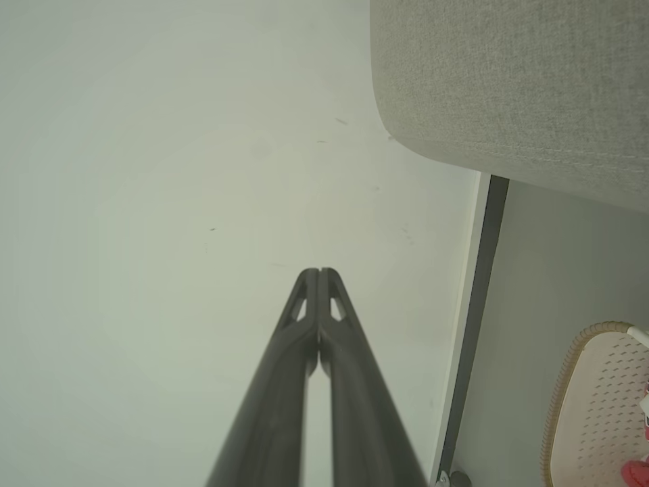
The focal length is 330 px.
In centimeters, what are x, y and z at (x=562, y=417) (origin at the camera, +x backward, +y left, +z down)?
(-39.8, -31.5, 23.0)

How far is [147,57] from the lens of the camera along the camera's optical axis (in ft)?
1.74

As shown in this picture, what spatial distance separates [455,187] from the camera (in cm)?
65.4

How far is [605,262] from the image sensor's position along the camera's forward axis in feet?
1.53

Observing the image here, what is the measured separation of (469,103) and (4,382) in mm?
1029

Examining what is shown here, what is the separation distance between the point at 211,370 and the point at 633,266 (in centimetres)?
81.1

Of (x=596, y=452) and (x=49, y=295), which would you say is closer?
(x=596, y=452)

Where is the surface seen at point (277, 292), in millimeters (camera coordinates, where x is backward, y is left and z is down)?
(-701, 101, 107)

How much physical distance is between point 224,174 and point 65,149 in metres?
0.26

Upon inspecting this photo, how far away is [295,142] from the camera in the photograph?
1.966 ft

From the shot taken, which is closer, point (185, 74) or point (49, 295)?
point (185, 74)

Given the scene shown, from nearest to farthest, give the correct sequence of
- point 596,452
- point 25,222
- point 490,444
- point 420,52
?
point 420,52 < point 596,452 < point 25,222 < point 490,444

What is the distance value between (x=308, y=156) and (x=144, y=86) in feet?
0.94

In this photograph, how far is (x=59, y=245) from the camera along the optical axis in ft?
2.00

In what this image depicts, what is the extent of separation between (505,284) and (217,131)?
649 mm

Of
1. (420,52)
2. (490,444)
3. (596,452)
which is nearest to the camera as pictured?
(420,52)

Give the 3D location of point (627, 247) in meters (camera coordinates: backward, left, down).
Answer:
(-0.433, -0.423, 0.004)

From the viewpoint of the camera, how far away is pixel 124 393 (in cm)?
74.2

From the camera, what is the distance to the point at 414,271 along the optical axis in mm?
713

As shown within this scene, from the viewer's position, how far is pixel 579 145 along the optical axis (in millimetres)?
160

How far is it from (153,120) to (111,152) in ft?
0.30

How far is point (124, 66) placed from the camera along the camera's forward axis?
20.88 inches

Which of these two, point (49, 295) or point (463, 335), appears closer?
point (49, 295)
